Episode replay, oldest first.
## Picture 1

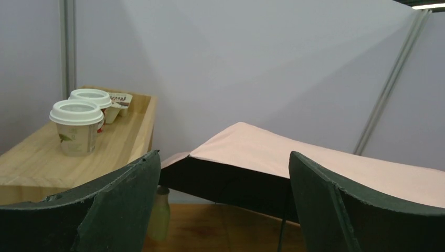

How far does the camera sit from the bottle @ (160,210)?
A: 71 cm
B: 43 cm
A: 71 cm
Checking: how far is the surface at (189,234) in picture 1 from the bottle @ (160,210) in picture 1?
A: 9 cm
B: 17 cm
B: 17 cm
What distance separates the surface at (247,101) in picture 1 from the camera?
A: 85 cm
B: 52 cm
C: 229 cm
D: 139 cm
A: 85 cm
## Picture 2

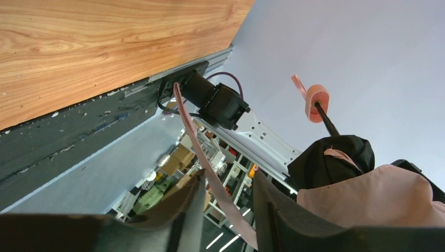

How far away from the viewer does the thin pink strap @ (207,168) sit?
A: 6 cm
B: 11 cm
B: 11 cm
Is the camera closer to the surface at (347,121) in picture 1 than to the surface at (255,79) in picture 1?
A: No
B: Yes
A: No
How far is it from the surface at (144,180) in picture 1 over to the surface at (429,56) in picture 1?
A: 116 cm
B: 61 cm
A: 116 cm
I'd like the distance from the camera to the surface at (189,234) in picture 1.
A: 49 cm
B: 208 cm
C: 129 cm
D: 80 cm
D: 80 cm
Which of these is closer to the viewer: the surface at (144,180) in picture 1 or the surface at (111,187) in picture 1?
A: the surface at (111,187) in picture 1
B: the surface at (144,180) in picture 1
A: the surface at (111,187) in picture 1
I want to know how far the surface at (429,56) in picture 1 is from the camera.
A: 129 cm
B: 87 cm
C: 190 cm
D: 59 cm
B: 87 cm
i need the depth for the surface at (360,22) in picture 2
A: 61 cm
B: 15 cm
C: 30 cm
A: 61 cm
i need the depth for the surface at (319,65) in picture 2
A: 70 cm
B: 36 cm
A: 70 cm
